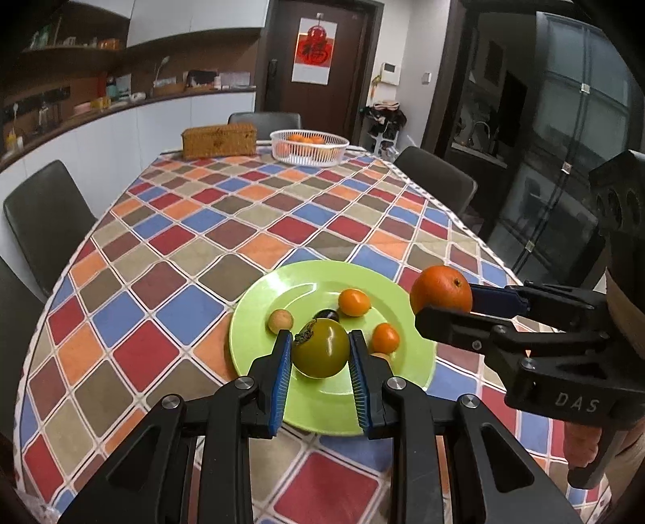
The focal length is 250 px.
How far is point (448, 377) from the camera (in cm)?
23.8
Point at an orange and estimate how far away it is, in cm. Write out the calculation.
Location: (354, 302)
Edge pixels: (338, 302), (370, 302)
Span in the image = 370 - 338 = 32 px
True span ≈ 3.6 cm
Distance = focal length × true span / span in the image = 250 × 3.6 / 32 = 28.1 cm
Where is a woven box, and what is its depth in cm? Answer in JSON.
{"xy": [231, 139], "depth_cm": 68.5}
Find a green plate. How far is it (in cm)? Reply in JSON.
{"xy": [301, 288], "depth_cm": 30.0}
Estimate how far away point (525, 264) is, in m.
1.041
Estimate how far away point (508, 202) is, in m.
1.098
